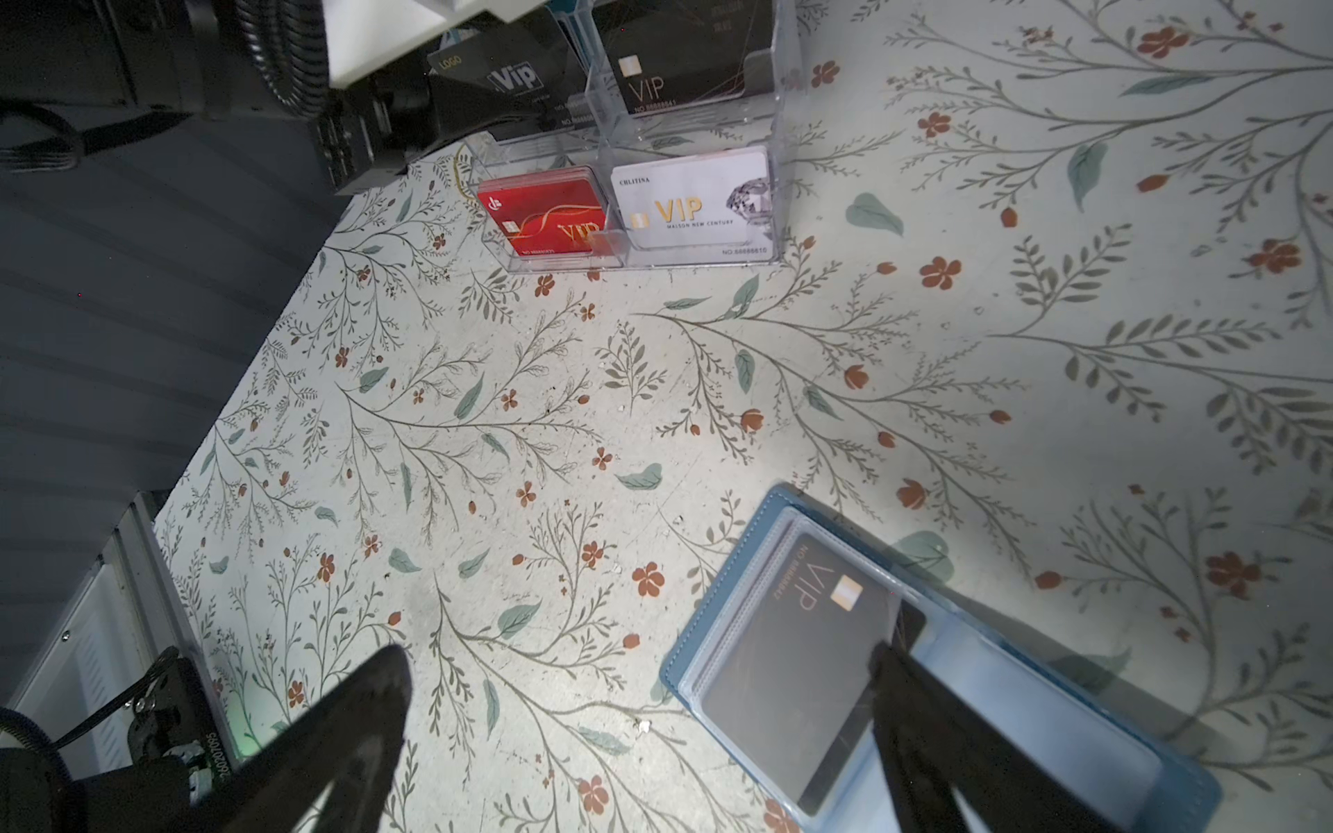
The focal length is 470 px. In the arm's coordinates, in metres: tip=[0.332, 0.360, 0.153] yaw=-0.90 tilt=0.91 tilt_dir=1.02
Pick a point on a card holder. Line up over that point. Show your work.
Card holder: pixel (720, 597)
Where the gripper would land: (755, 631)
Error right in the picture ≈ -0.016 m
Error up in the picture ≈ 0.013 m
Picture right, in the arm's axes = (cos(yaw), sin(yaw)) = (cos(-0.90), sin(-0.90)) = (0.622, -0.783)
Picture up, in the arm's axes = (-sin(yaw), cos(yaw)) = (0.783, 0.622)
Move = error right × picture right + error up × picture up = -0.016 × (0.622, -0.783) + 0.013 × (0.783, 0.622) = (0.000, 0.021) m
Target = tip + move = (0.332, 0.360) + (0.000, 0.021) = (0.332, 0.381) m
Length of the move = √(0.000² + 0.021²) = 0.021 m
Already lined up (within 0.02 m)? 0.021 ≥ 0.02, so no
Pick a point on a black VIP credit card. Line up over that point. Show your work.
Black VIP credit card: pixel (787, 664)
Where the gripper would land: (755, 631)
Error right in the picture ≈ 0.013 m
Error up in the picture ≈ -0.011 m
Picture right, in the arm's axes = (cos(yaw), sin(yaw)) = (cos(-0.90), sin(-0.90)) = (0.622, -0.783)
Picture up, in the arm's axes = (-sin(yaw), cos(yaw)) = (0.783, 0.622)
Move = error right × picture right + error up × picture up = 0.013 × (0.622, -0.783) + (-0.011) × (0.783, 0.622) = (-0.001, -0.017) m
Target = tip + move = (0.332, 0.360) + (-0.001, -0.017) = (0.331, 0.343) m
Length of the move = √((-0.001)² + (-0.017)²) = 0.017 m
Already lined up (within 0.02 m)? 0.017 < 0.02, so yes
